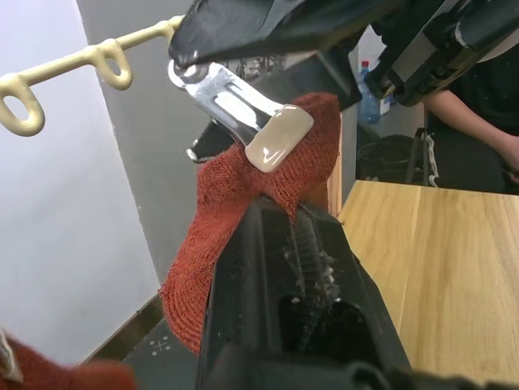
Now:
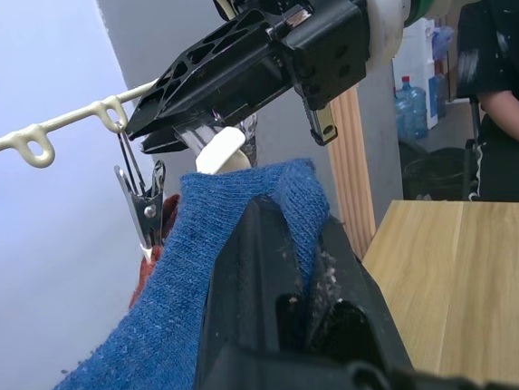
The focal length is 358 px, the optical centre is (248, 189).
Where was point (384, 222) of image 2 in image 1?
[349, 200]
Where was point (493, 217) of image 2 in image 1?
[446, 202]
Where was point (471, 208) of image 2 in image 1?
[427, 192]
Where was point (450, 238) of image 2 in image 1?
[409, 220]
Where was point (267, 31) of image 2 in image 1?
moved
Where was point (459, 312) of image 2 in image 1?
[417, 287]
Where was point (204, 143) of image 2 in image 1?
moved
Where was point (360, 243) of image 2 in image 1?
hidden
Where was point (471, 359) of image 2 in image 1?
[426, 329]
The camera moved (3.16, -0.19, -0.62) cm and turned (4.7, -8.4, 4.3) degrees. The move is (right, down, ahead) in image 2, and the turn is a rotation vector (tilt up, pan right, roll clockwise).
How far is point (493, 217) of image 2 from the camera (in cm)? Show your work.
In image 1: (446, 202)
Lens distortion: too large to triangulate
Depth: about 41.3 cm
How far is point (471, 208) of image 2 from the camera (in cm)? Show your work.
In image 1: (427, 192)
Lens distortion: small
With the camera's turn undone = (427, 192) rotated by (-4.7, 8.4, -4.3) degrees = (500, 206)
Disparity in x = 500 - 471 = 29 px
Pixels from centre = 500 - 248 = 252 px
Depth = (focal length * move right - pixels from centre * move ahead) / disparity = (358 * 3.16 - 252 * (-0.62)) / 29 = (1131.28 - (-156.24)) / 29 = 1287.52 / 29 = 44.4 cm
